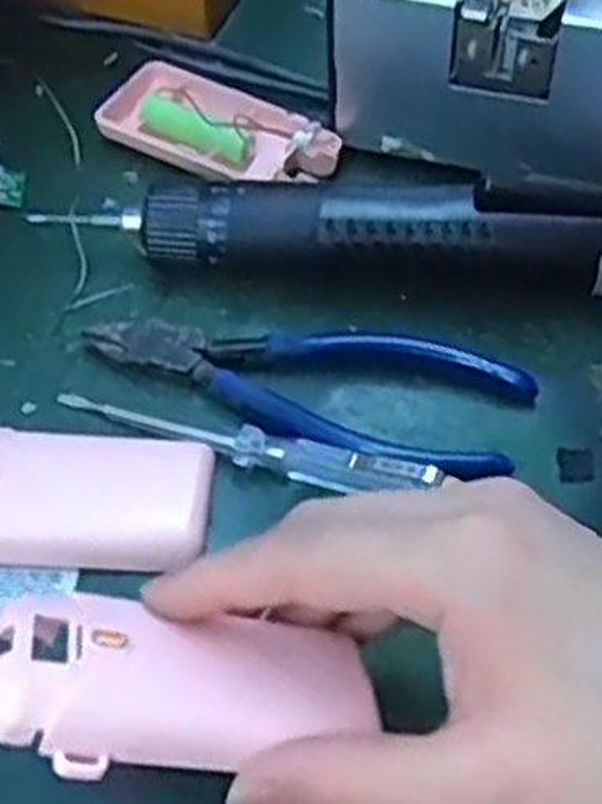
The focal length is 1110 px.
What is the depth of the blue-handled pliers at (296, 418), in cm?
38.1
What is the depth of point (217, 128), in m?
0.449
